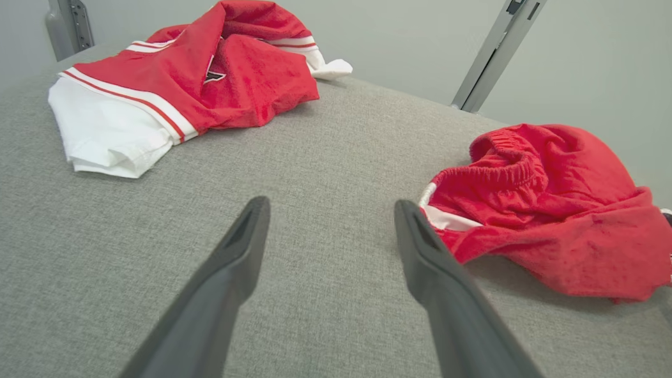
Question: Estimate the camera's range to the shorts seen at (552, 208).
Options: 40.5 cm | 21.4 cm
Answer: 21.4 cm

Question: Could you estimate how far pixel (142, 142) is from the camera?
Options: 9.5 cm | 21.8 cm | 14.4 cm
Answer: 21.8 cm

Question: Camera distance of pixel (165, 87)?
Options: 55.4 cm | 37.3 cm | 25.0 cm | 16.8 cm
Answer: 25.0 cm

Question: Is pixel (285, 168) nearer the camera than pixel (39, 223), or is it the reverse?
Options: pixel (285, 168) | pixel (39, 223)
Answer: pixel (39, 223)

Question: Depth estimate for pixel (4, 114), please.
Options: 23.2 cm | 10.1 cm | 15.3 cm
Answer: 23.2 cm

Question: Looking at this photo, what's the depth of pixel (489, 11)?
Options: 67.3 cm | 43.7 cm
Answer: 67.3 cm

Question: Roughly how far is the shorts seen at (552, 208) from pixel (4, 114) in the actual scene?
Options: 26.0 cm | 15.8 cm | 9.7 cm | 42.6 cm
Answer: 42.6 cm

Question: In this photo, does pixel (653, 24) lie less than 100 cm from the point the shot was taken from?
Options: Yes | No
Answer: Yes

